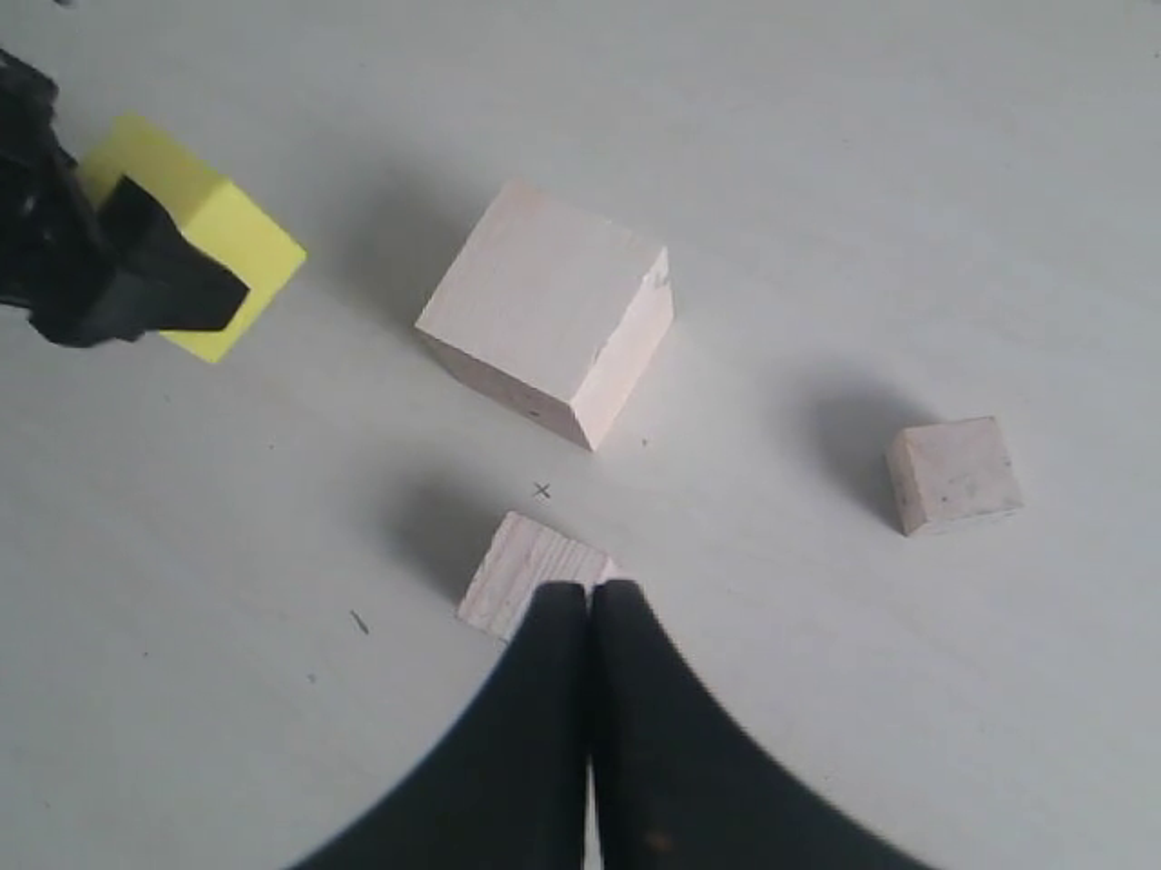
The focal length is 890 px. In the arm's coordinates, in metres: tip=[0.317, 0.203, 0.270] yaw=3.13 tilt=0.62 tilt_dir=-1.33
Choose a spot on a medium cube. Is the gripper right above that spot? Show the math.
Medium cube: at (530, 553)
Going straight down, the gripper lands at: (683, 634)
Offset right in the image ≈ -0.061 m
Offset up in the image ≈ 0.031 m
Image right, in the arm's axes = (cos(yaw), sin(yaw)) = (cos(3.13), sin(3.13)) = (-1.000, 0.012)
Image up, in the arm's axes = (-sin(yaw), cos(yaw)) = (-0.012, -1.000)
Move = offset right · image right + offset up · image up = -0.061 · (-1.000, 0.012) + 0.031 · (-0.012, -1.000) = (0.061, -0.032) m
Target = tip + move = (0.317, 0.203) + (0.061, -0.032) = (0.378, 0.171) m
Length of the move = √(0.061² + (-0.032)²) = 0.069 m
Lined up (within 0.02 m)? 0.069 ≥ 0.02, so no
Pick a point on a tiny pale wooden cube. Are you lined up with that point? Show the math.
Tiny pale wooden cube: at (953, 475)
Going straight down, the gripper lands at: (683, 634)
Offset right in the image ≈ 0.111 m
Offset up in the image ≈ 0.065 m
Image right, in the arm's axes = (cos(yaw), sin(yaw)) = (cos(3.13), sin(3.13)) = (-1.000, 0.012)
Image up, in the arm's axes = (-sin(yaw), cos(yaw)) = (-0.012, -1.000)
Move = offset right · image right + offset up · image up = 0.111 · (-1.000, 0.012) + 0.065 · (-0.012, -1.000) = (-0.112, -0.064) m
Target = tip + move = (0.317, 0.203) + (-0.112, -0.064) = (0.205, 0.139) m
Length of the move = √((-0.112)² + (-0.064)²) = 0.129 m
Lined up (within 0.02 m)? 0.129 ≥ 0.02, so no
